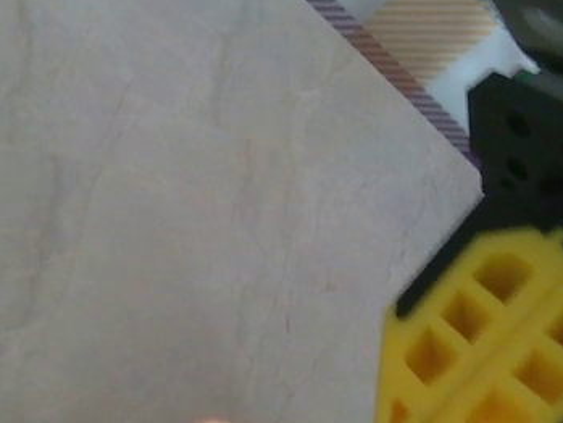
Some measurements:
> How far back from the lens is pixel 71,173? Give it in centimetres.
30.1 cm
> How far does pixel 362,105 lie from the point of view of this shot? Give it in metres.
0.528 m
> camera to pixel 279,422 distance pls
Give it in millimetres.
308 mm
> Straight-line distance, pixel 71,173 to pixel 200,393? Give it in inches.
4.8 in
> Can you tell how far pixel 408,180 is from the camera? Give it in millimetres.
519 mm
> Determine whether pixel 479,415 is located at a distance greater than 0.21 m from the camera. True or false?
false
